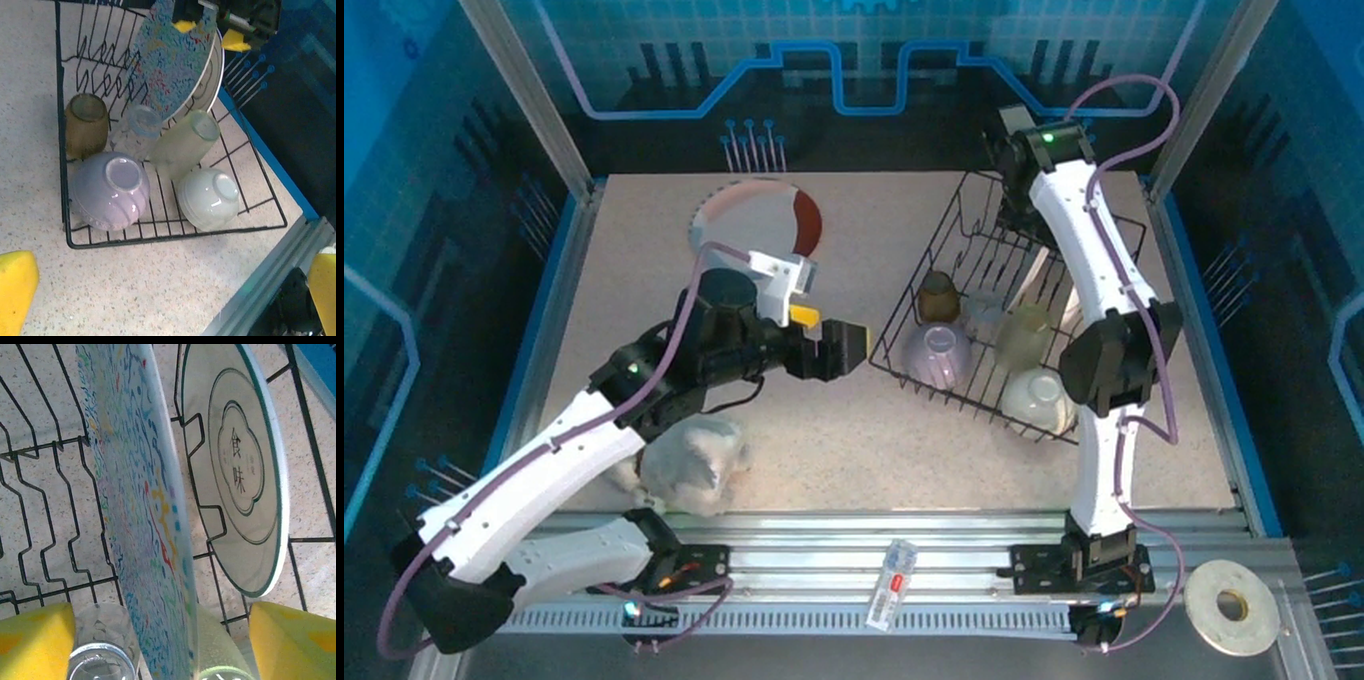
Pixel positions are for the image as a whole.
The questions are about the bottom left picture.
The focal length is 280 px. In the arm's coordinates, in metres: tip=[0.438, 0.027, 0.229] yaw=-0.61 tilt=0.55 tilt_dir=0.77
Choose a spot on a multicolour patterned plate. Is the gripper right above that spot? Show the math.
Multicolour patterned plate: at (143, 519)
Spot straight below the gripper: (152, 593)
Error right in the image ≈ -0.004 m
Error up in the image ≈ 0.036 m
Image right, in the arm's axes = (cos(yaw), sin(yaw)) = (cos(-0.61), sin(-0.61)) = (0.820, -0.573)
Image up, in the arm's axes = (-sin(yaw), cos(yaw)) = (0.573, 0.820)
Move = error right * image right + error up * image up = -0.004 * (0.820, -0.573) + 0.036 * (0.573, 0.820) = (0.017, 0.032) m
New position = tip + move = (0.438, 0.027) + (0.017, 0.032) = (0.455, 0.059) m
Length of the move = sqrt(0.017^2 + 0.032^2) = 0.036 m
Lined up (within 0.02 m)? 0.036 >= 0.02, so no
